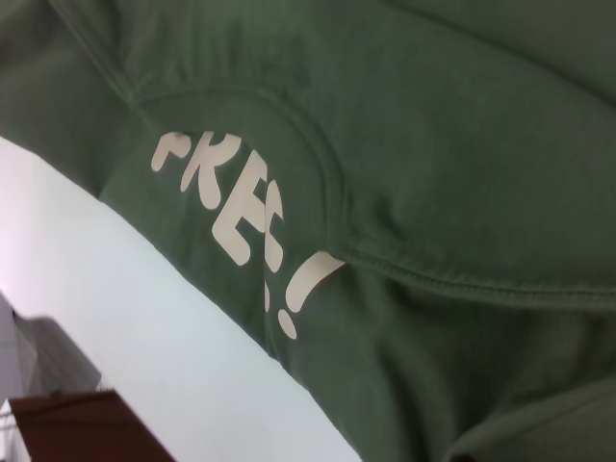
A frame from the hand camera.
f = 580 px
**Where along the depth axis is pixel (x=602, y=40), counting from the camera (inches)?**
I'd say 7.5 in.

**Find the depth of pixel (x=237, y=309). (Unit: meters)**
It's about 0.279 m away.

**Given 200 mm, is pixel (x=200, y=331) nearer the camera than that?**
no

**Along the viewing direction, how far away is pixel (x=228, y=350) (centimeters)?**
Estimated at 28.8 cm.

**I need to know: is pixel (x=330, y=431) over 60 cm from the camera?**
no

